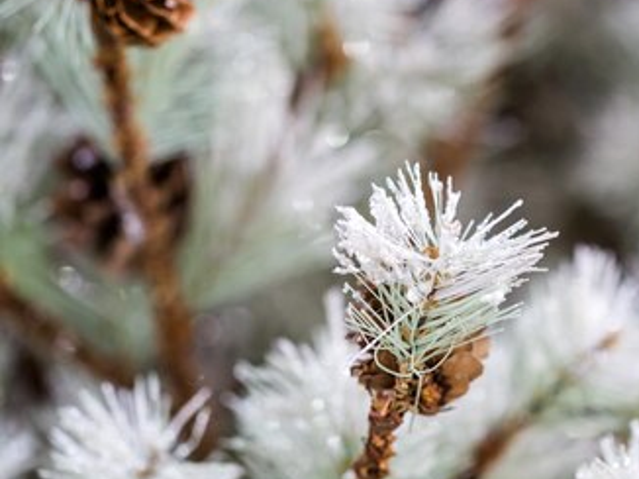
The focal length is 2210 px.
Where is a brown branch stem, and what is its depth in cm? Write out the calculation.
Location: (147, 222)
Edge pixels: (100, 30), (187, 399)
Span in the image = √((187 − 100)² + (399 − 30)²) = 379 px
Actual span ≈ 12.0 cm
Depth = focal length × actual span / span in the image = 2210 × 12.0 / 379 = 70.0 cm
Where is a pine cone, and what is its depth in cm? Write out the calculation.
Location: (106, 205)
Edge pixels: (51, 199), (189, 209)
Span in the image = √((189 − 51)² + (209 − 199)²) = 138 px
Actual span ≈ 4.5 cm
Depth = focal length × actual span / span in the image = 2210 × 4.5 / 138 = 72.1 cm
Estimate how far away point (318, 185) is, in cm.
73.3
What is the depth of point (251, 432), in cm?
66.1
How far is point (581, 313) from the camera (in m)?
0.674
